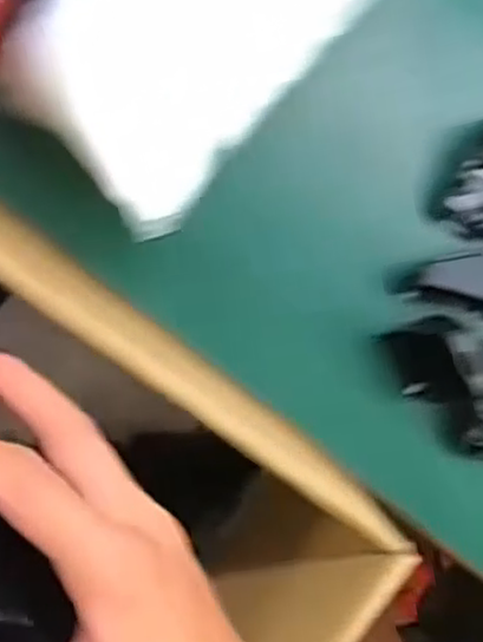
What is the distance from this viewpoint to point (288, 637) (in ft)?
1.49

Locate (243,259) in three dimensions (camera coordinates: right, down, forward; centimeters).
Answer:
(0.1, -3.7, 48.4)

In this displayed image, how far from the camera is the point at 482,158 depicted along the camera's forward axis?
18.39 inches

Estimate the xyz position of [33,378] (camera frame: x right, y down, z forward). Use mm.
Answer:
(-72, 20, 276)

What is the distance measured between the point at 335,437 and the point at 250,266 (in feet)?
0.37

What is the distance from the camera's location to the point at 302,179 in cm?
48.2

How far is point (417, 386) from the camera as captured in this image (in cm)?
47.4

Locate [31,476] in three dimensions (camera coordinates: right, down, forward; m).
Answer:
(-0.060, 0.045, 0.230)

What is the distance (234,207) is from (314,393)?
12.0 centimetres

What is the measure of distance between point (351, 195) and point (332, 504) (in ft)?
0.60

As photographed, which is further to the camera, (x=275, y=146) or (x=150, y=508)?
(x=275, y=146)

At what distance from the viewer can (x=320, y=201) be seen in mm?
484

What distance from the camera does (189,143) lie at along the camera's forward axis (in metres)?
0.38

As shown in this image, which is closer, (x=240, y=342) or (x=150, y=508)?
(x=150, y=508)

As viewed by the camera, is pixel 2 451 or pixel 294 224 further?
pixel 294 224

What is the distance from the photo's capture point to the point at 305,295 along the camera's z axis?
1.594ft

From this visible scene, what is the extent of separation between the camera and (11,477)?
22.7 centimetres

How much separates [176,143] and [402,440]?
0.22 m

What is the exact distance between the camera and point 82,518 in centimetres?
23.1

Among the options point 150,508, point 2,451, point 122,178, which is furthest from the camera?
point 122,178

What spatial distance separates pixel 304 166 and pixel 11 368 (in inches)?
10.14

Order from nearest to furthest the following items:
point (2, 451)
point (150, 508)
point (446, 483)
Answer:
point (2, 451) → point (150, 508) → point (446, 483)

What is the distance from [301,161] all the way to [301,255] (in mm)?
56
